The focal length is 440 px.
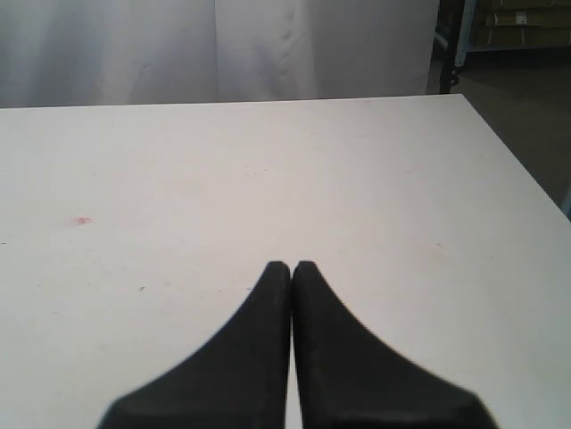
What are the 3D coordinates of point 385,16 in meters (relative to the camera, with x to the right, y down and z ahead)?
(0.189, -0.334, 0.825)

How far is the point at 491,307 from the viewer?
34.4 centimetres

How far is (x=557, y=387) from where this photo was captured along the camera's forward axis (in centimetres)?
28.9

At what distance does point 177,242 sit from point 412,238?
0.221 meters

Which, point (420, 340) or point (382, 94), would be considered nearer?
point (420, 340)

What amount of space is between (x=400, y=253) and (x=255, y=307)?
1.070 feet

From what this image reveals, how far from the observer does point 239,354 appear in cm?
7.1

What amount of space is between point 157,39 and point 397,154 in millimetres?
512

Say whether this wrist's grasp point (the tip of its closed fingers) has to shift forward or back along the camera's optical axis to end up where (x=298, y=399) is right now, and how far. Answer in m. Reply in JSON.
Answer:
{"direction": "forward", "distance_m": 0.168}

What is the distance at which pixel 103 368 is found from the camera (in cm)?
30.9

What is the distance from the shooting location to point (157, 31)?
2.623ft

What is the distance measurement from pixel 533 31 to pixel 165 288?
3.164m

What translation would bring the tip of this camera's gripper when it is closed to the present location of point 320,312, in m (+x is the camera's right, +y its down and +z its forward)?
(0.006, -0.011, -0.033)

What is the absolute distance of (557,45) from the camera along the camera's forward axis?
2875mm

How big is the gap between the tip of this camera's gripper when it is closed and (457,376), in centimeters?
22.8

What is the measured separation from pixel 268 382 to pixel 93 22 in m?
0.880

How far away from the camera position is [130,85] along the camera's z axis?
84.9cm

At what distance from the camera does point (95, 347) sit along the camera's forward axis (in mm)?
324

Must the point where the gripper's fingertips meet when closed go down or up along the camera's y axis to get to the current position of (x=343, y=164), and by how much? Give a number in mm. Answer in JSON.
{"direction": "up", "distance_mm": 72}

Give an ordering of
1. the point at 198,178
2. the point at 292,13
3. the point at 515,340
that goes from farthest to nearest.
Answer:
the point at 292,13, the point at 198,178, the point at 515,340

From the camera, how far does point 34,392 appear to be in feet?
0.969

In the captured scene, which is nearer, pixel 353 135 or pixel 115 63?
pixel 353 135

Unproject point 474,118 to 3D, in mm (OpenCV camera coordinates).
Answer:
(263, -108, 615)

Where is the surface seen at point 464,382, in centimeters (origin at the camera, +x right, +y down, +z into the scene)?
(11.9, 12.3, 29.4)

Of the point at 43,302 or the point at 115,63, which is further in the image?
the point at 115,63

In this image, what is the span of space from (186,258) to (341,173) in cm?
20.7

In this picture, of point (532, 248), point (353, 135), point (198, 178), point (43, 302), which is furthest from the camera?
point (353, 135)
